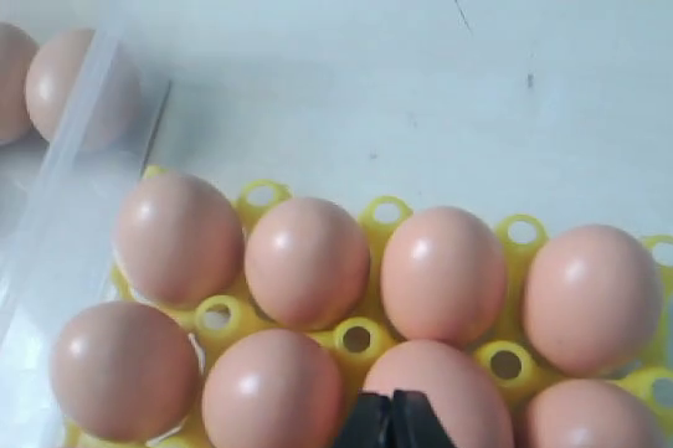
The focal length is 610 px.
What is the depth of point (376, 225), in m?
0.210
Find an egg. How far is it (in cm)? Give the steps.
Position in the image: (122, 360)
Edges: (124, 302), (124, 441)
Apparent size = 441 − 302 = 139 px
Physical size ≈ 4.1 cm
Depth = focal length × physical size ÷ apparent size = 610 × 4.1 ÷ 139 = 18.0 cm
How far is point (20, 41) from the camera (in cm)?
26.7
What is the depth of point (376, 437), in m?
0.096
